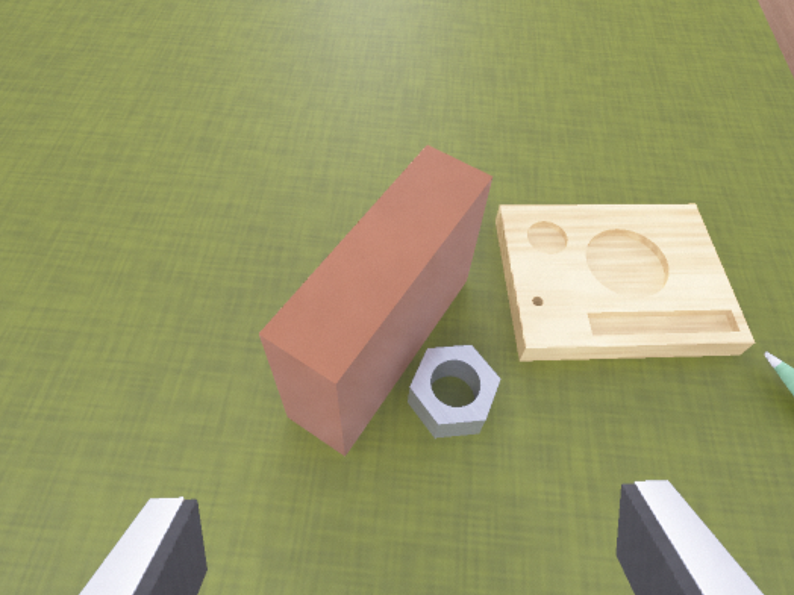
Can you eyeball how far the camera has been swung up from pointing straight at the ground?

31 degrees

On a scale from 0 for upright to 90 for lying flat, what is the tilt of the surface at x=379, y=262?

90 degrees

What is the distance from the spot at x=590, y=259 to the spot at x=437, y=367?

12 centimetres

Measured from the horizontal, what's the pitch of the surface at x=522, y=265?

0 degrees

